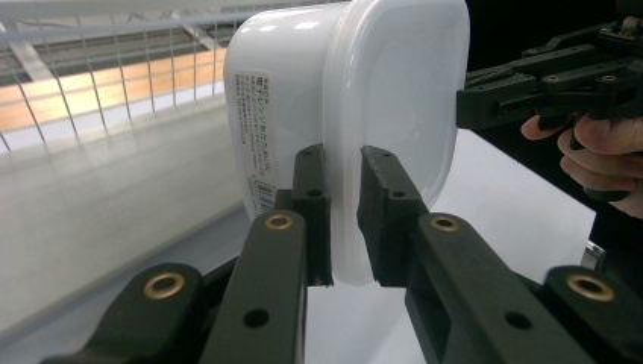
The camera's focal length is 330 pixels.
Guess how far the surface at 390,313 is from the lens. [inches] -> 11.6 inches.
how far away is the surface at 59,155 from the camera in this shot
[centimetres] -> 29.4 centimetres.
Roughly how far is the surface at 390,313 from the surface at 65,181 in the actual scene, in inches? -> 12.0 inches.
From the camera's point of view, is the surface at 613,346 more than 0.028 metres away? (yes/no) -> Yes.
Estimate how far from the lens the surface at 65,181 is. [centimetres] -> 27.8 centimetres.
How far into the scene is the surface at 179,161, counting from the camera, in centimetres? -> 32.7 centimetres.
